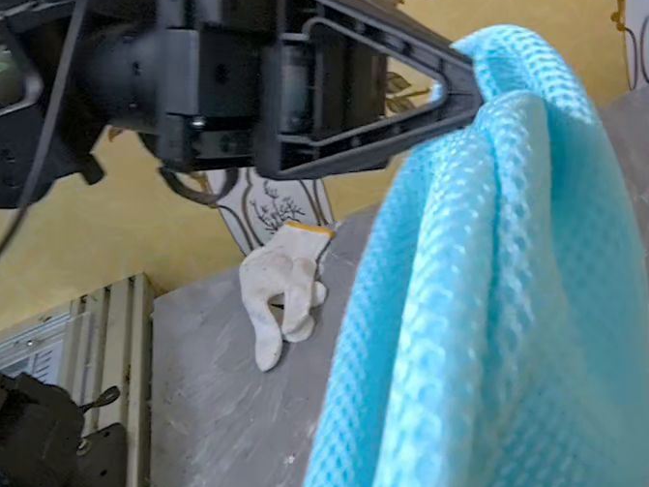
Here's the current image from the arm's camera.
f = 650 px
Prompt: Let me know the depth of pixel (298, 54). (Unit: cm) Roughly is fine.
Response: 23 cm

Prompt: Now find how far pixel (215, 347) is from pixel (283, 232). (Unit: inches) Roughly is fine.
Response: 6 in

